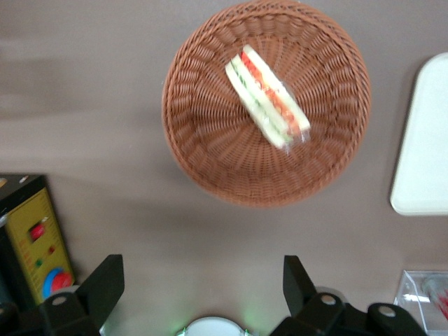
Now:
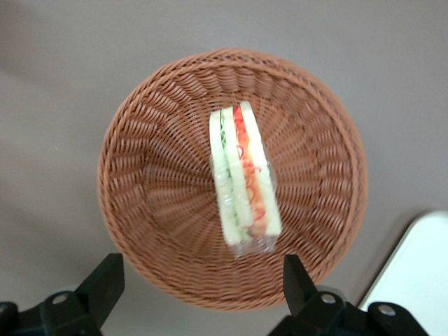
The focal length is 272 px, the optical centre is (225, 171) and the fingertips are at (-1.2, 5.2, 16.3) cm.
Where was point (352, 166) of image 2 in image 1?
[346, 54]
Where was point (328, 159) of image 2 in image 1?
[327, 57]
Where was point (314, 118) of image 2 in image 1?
[302, 31]
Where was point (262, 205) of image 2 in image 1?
[290, 112]
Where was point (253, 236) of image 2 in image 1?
[293, 135]
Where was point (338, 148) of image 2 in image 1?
[330, 45]
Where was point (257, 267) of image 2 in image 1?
[308, 161]
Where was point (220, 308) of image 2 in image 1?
[294, 198]
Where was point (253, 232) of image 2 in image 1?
[291, 132]
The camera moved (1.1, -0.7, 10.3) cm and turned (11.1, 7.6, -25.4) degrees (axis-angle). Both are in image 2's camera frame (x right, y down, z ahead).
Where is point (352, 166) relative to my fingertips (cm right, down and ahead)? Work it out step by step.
In image 1: (346, 54)
Lens distortion: small
Without the rotation = (346, 54) rotated by (-11.1, -7.6, 25.4) degrees = (325, 164)
Disparity in x = 325 - 352 = -27 px
Pixels from centre = 325 - 225 = 100 px
Depth = (focal length * move right - pixels from centre * move ahead) / disparity = (272 * 1.1 - 100 * 10.3) / (-27) = (299.2 - 1030) / (-27) = -730.8 / (-27) = 27.1 cm
Right of the camera = (x - centre x) * depth / focal length = (352 - 225) * 27.1 / 272 = 12.7 cm
Down from the camera = (y - centre y) * depth / focal length = (166 - 171) * 27.1 / 272 = -0.5 cm
Offset = (right, down, depth) - fingertips = (12.7, -0.5, 27.1) - (-1.2, 5.2, 16.3) = (13.9, -5.7, 10.8) cm
Between the fingers? no
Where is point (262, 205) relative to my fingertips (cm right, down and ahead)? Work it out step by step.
In image 1: (290, 112)
Lens distortion: small
Without the rotation = (290, 112) rotated by (-11.1, -7.6, 25.4) degrees = (260, 189)
Disparity in y = 189 - 205 = -16 px
Pixels from centre = 189 - 171 = 18 px
Depth = (focal length * move down - pixels from centre * move ahead) / disparity = (272 * (-0.7) - 18 * 10.3) / (-16) = (-190.4 - 185.4) / (-16) = -375.8 / (-16) = 23.5 cm
Right of the camera = (x - centre x) * depth / focal length = (262 - 225) * 23.5 / 272 = 3.2 cm
Down from the camera = (y - centre y) * depth / focal length = (205 - 171) * 23.5 / 272 = 2.9 cm
Offset = (right, down, depth) - fingertips = (3.2, 2.9, 23.5) - (-1.2, 5.2, 16.3) = (4.4, -2.3, 7.2) cm
Between the fingers? no
